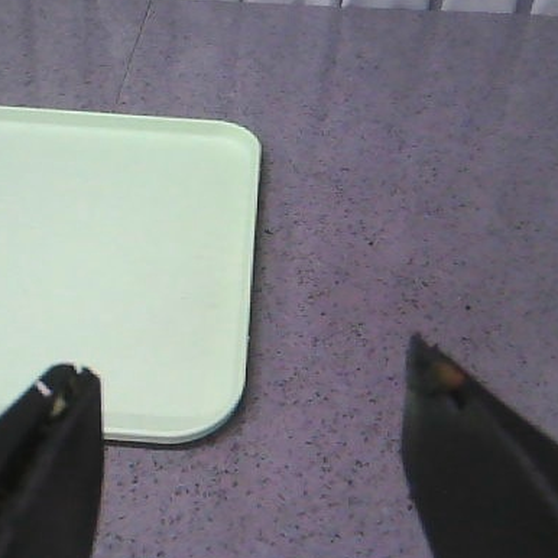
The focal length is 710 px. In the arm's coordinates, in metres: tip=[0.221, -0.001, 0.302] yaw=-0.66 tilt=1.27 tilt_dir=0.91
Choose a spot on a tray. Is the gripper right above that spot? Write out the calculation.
Tray: pixel (9, 247)
Where the gripper would land: below the image
Gap right in the image ~ -0.139 m
Gap up in the image ~ 0.249 m
Image right, in the arm's axes = (cos(yaw), sin(yaw)) = (cos(-0.66), sin(-0.66)) = (0.790, -0.613)
Image up, in the arm's axes = (-sin(yaw), cos(yaw)) = (0.613, 0.790)
Move = gap right * image right + gap up * image up = -0.139 * (0.790, -0.613) + 0.249 * (0.613, 0.790) = (0.043, 0.282) m
Goal = tip + move = (0.221, -0.001) + (0.043, 0.282) = (0.264, 0.281) m
Distance to move = sqrt(0.043**2 + 0.282**2) = 0.285 m
Lined up (within 0.02 m)? 0.285 >= 0.02, so no
